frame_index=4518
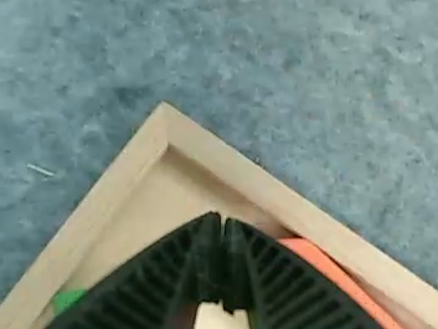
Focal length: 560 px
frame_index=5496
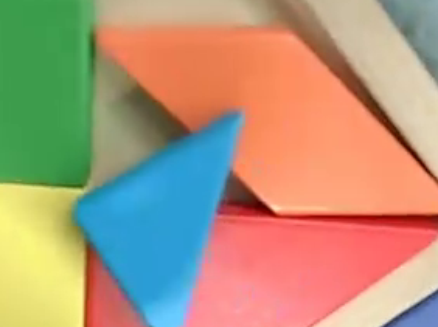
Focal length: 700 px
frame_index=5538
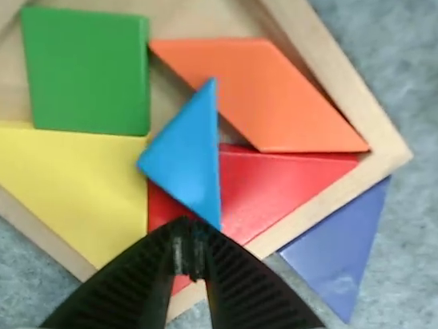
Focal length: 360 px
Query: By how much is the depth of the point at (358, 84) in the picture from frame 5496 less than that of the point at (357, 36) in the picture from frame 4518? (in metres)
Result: 0.05 m
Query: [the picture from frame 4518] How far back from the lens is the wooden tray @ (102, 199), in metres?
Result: 0.16 m
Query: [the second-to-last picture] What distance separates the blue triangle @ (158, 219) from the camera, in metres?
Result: 0.12 m
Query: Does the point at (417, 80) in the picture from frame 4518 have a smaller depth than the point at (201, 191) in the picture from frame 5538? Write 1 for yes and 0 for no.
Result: 0
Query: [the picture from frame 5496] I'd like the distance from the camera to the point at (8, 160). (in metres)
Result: 0.13 m
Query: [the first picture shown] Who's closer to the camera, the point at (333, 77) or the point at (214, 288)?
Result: the point at (214, 288)
